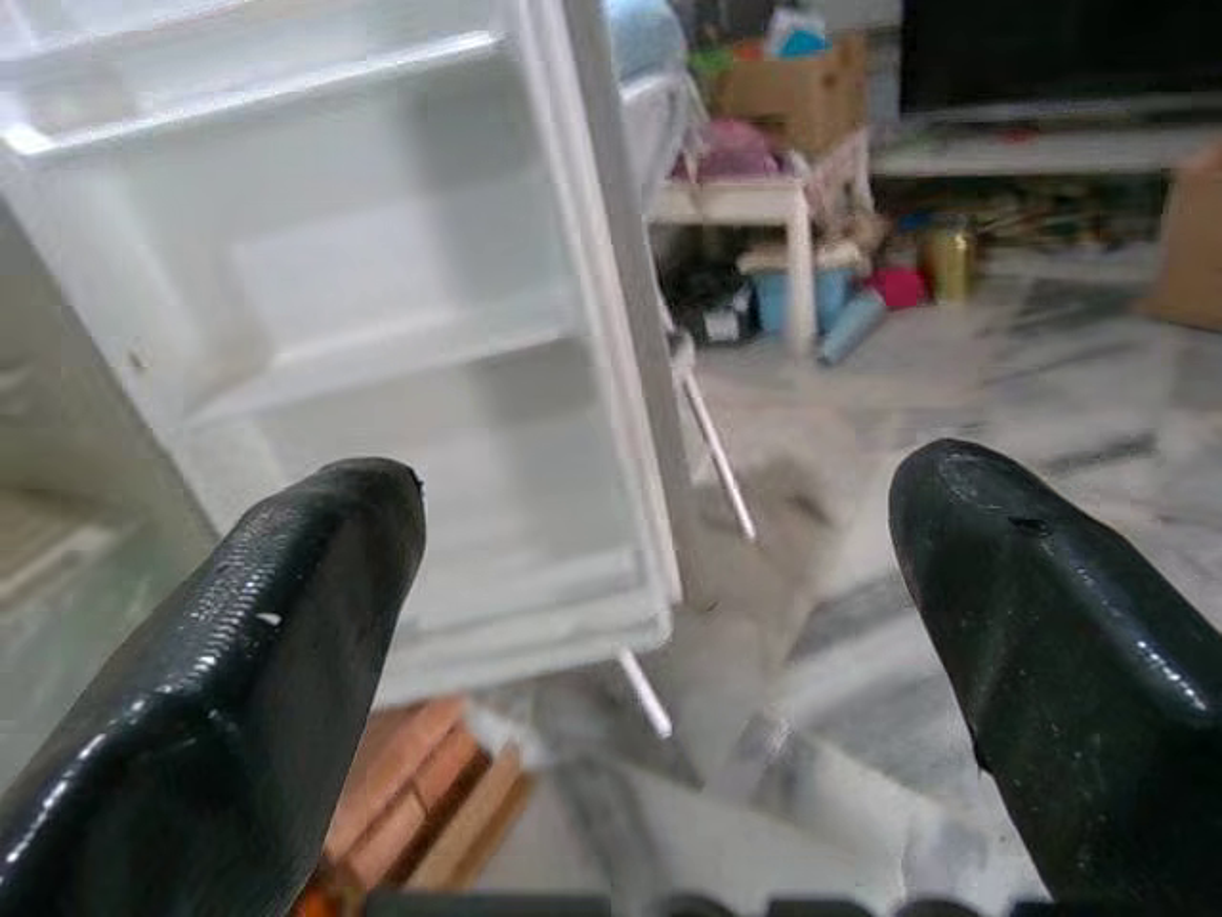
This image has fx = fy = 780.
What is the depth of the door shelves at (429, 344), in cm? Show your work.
Physical span ≈ 29.5 cm
Edges: (218, 394), (574, 310)
Apparent span = √((574 - 218)² + (394 - 310)²) = 366 px
Depth = focal length · physical span / apparent span = 780 · 29.5 / 366 = 62.9 cm
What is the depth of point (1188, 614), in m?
0.06
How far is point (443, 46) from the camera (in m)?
0.50
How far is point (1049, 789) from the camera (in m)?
0.07
